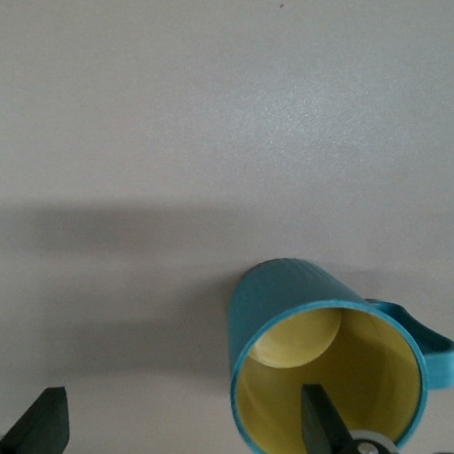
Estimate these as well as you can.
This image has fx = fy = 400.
<question>If a robot that mixes up left and right were told to grab the one on the right in this view, which of the cup or the handle would it grab?</question>
<answer>the cup</answer>
<question>In a left-to-right scan of the image, is the handle met after or before the midpoint?</question>
<answer>after</answer>
<question>If this image is rotated 90 degrees clockwise, would the cup end up above or below the gripper?</question>
<answer>below</answer>
